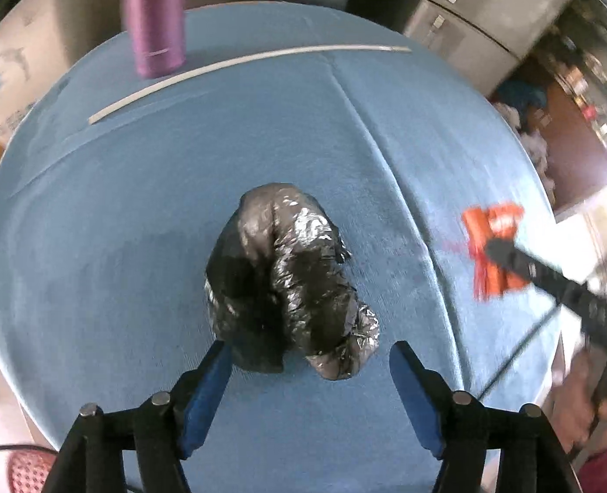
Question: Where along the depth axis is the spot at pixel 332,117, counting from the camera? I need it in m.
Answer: ~0.26m

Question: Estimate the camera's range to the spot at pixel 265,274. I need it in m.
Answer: ~0.14m

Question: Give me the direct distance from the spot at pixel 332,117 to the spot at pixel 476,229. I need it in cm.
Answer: ~19cm

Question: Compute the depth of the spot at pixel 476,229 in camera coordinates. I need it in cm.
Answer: ~16cm

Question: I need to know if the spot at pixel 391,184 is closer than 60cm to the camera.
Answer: Yes

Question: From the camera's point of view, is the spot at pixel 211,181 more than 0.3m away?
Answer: No

